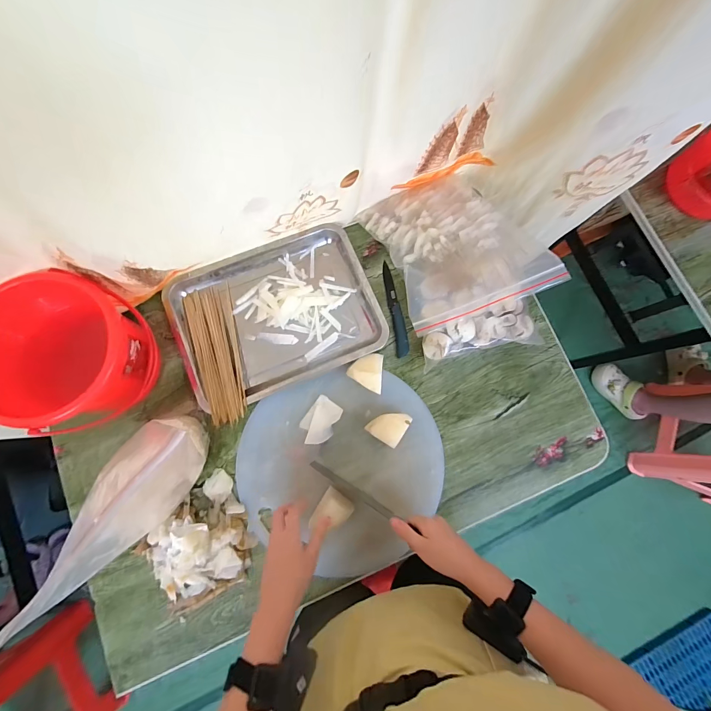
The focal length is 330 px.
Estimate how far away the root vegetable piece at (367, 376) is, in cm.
58.2
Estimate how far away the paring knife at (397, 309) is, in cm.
63.0
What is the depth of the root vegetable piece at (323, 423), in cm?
58.1
